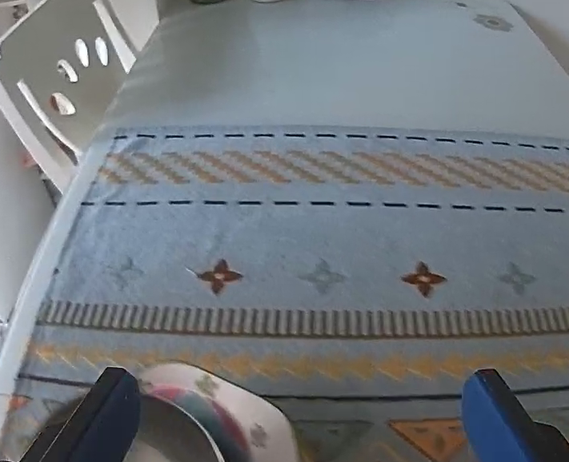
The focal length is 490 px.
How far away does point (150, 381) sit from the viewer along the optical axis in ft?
1.16

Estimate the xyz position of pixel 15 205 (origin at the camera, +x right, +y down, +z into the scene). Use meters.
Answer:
(-0.815, -0.080, 1.334)

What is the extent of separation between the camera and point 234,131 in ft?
2.11

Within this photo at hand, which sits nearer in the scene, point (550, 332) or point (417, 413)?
point (417, 413)

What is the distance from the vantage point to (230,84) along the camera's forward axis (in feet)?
2.40

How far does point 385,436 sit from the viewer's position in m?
0.37

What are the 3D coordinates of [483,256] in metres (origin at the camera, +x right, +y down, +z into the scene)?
(0.210, 0.026, 0.488)

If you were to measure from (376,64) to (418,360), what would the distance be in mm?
528

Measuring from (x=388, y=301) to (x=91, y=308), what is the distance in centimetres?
29.0

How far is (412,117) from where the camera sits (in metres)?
0.66

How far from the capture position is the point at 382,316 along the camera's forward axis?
444 mm

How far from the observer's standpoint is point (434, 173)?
578mm

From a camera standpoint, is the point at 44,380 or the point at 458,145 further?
the point at 458,145

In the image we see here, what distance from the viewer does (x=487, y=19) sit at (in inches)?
36.29

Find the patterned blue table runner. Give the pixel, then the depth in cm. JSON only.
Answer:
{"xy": [365, 222], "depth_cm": 52.6}

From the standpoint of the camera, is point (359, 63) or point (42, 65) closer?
point (42, 65)

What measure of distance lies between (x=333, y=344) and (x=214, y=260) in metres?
0.15

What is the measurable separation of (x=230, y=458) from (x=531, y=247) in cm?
40.4
